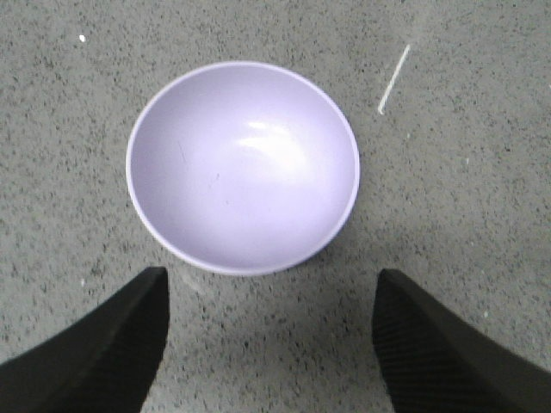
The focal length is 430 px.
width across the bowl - 13.2 centimeters
